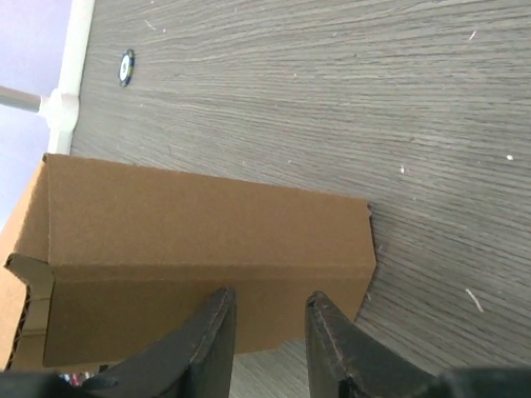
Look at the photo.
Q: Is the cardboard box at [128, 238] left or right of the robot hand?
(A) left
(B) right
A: A
